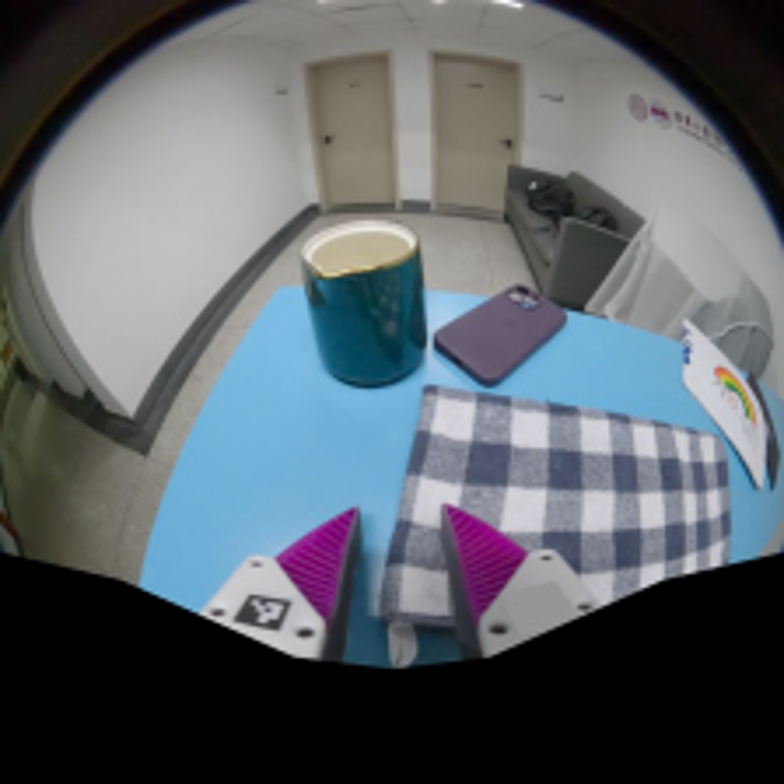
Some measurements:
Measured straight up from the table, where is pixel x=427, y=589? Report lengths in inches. 1.0 in.
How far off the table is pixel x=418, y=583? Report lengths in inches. 1.1 in.
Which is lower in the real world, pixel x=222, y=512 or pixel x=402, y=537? Pixel x=222, y=512.
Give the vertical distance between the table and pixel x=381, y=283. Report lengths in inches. 4.1 in.
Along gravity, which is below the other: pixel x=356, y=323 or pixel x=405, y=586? Pixel x=405, y=586.
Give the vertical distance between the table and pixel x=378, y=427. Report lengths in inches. 0.0 in.
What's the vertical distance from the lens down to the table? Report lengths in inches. 8.4 in.
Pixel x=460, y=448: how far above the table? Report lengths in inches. 0.6 in.
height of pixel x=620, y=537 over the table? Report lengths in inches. 0.6 in.
